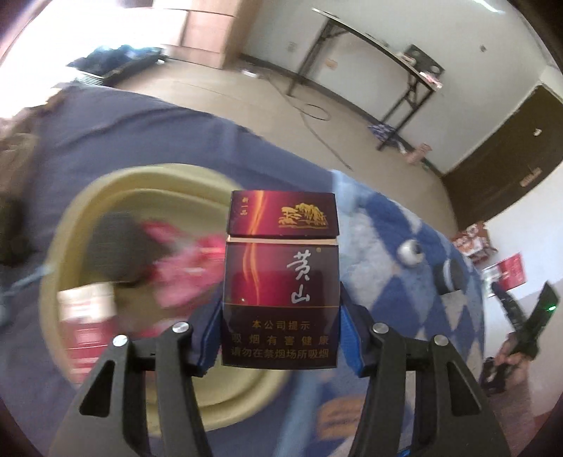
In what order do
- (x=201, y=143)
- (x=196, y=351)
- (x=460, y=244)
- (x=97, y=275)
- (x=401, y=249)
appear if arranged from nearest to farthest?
(x=196, y=351) < (x=97, y=275) < (x=201, y=143) < (x=401, y=249) < (x=460, y=244)

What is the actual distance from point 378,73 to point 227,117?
135.3 cm

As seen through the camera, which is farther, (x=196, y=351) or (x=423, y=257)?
(x=423, y=257)

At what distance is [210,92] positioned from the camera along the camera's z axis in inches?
42.54

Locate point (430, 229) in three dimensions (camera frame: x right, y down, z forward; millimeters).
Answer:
(355, -2, 405)

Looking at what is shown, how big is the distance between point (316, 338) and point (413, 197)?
68.50 inches

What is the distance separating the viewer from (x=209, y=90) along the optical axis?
108.6 centimetres

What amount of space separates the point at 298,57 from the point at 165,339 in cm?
200.0

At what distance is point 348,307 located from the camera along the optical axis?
0.299ft

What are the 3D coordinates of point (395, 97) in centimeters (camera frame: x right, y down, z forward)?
(104.7, -118.1, 142.2)

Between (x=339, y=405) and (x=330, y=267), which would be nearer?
(x=330, y=267)

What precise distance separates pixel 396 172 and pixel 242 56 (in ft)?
5.382

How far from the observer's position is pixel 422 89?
124.7 centimetres

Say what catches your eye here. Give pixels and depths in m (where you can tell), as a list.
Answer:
- dark maroon cigarette pack [281, 277]: 0.099 m
- dark blue cloth [140, 129]: 0.253 m
- red-and-white box [88, 323]
- yellow-green basin [70, 224]

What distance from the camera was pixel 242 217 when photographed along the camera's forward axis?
108 mm

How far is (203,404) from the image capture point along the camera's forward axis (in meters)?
0.147

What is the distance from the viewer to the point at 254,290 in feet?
0.318

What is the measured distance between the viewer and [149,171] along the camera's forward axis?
199 millimetres
